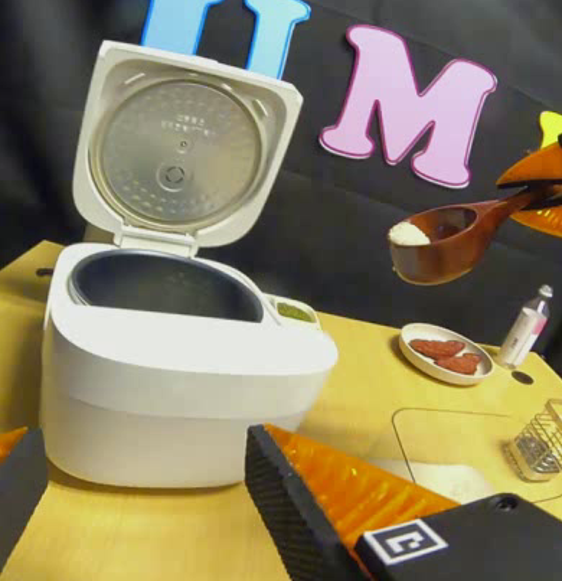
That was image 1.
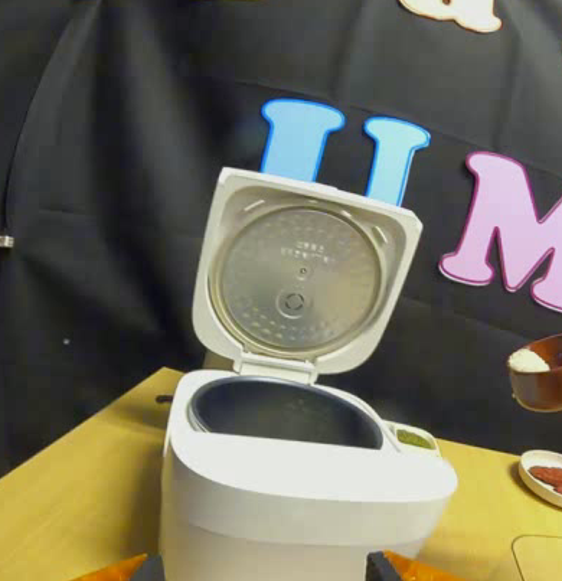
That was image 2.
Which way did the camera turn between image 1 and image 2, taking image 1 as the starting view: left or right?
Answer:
left
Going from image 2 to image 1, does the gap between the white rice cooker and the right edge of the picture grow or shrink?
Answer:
grow
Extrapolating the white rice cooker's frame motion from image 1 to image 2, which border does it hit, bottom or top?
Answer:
bottom
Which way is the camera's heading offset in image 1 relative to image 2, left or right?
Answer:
right
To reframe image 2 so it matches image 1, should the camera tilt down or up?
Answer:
down
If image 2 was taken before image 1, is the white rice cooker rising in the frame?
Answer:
yes
